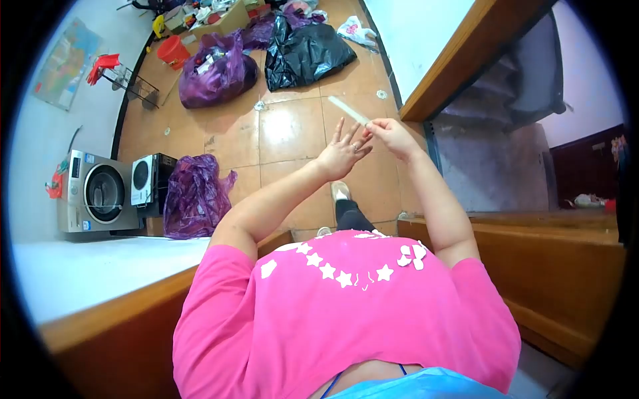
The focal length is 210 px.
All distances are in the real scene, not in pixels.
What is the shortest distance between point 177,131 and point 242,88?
76.4 cm

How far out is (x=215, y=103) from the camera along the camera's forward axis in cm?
146.2

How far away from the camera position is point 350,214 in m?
0.88

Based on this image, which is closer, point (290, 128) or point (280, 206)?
point (280, 206)

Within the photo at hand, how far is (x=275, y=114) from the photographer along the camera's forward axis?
149.2 centimetres

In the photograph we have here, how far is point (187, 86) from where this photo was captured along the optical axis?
45.65 inches

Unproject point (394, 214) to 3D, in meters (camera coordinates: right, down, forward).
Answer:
(0.527, 0.131, 1.390)

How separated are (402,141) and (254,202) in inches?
12.20

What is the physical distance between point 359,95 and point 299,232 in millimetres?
1146

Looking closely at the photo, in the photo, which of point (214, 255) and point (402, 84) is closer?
point (214, 255)

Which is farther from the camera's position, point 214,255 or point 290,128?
point 290,128

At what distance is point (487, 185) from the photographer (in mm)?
1425

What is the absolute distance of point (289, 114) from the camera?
1.49 meters

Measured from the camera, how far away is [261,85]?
1482mm

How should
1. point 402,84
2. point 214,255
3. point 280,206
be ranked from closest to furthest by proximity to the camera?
point 214,255, point 280,206, point 402,84

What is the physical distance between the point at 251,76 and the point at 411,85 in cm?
124.2

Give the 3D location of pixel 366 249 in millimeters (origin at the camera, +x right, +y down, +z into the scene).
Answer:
(65, 76, 280)

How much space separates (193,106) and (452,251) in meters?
1.98

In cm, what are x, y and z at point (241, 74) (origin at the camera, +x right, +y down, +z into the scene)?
(-60.5, -93.2, 127.9)

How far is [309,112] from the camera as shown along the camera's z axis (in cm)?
149.2

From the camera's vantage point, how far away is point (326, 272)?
25.1 cm

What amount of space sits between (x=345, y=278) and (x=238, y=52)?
154.7 centimetres

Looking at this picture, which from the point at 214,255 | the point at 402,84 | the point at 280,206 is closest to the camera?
the point at 214,255
